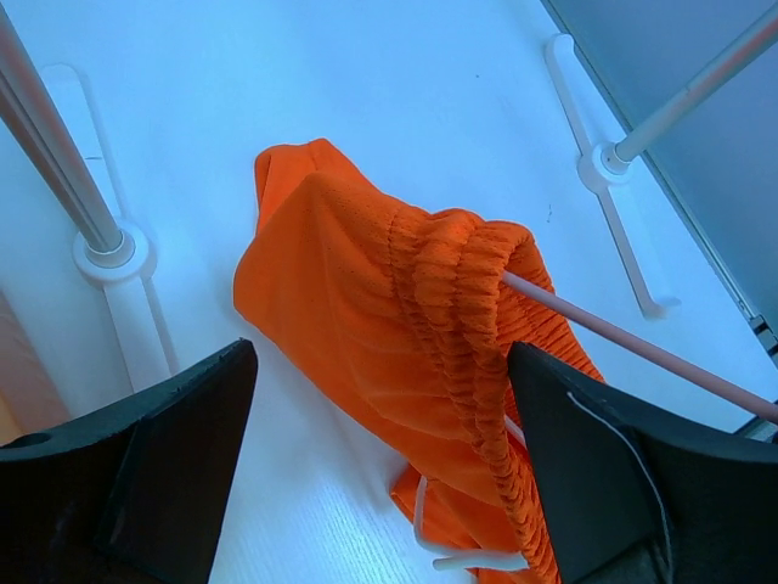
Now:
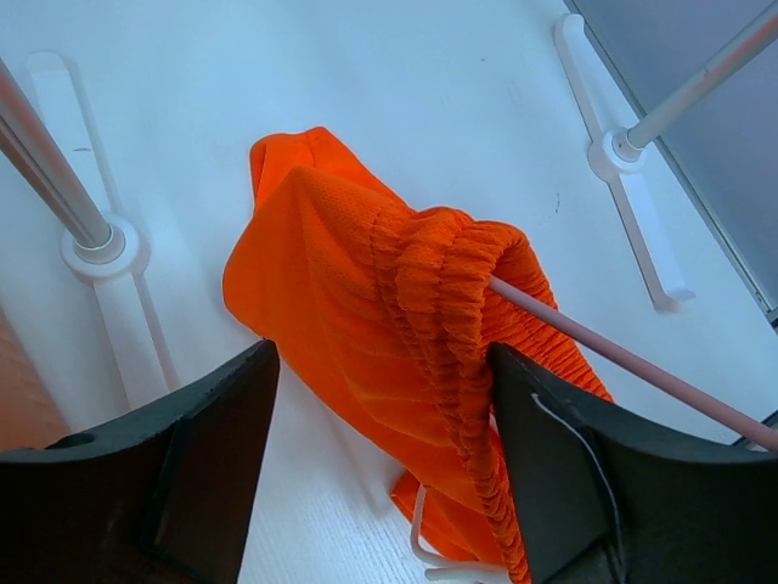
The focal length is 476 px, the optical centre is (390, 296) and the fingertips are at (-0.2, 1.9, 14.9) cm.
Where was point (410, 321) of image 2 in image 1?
[426, 316]
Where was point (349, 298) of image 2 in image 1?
[364, 297]
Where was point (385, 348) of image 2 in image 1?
[398, 344]
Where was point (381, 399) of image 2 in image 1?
[389, 395]
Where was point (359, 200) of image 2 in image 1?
[375, 203]
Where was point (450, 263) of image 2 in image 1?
[466, 260]
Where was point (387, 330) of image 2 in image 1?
[401, 326]
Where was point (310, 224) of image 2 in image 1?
[326, 226]
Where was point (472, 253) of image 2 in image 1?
[487, 250]
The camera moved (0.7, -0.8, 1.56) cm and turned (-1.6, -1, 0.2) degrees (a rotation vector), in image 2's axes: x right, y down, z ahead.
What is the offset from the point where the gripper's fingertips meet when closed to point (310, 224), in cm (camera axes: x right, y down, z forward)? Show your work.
Match in image 1: (326, 226)
Lens distortion: small
Corrected for the turn = (326, 226) rotated by (1.6, 1, -0.2) degrees = (334, 213)
Parallax in x = 334 − 310 = 24 px
Pixels from centre = 334 − 390 = -56 px
Depth = (focal length × move right − pixels from centre × move ahead) / parallax = (476 × 0.7 − (-56) × 1.56) / 24 = (333.2 − (-87.36)) / 24 = 420.56 / 24 = 17.5 cm
Right of the camera = (x − centre x) × depth / focal length = (310 − 390) × 17.5 / 476 = -2.9 cm
Down from the camera = (y − centre y) × depth / focal length = (224 − 296) × 17.5 / 476 = -2.6 cm
From the fingertips = (right, down, depth) − fingertips = (-2.9, -2.6, 17.5) − (-0.2, 1.9, 14.9) = (-2.7, -4.5, 2.6) cm
Would closing now pinch that exact spot? no
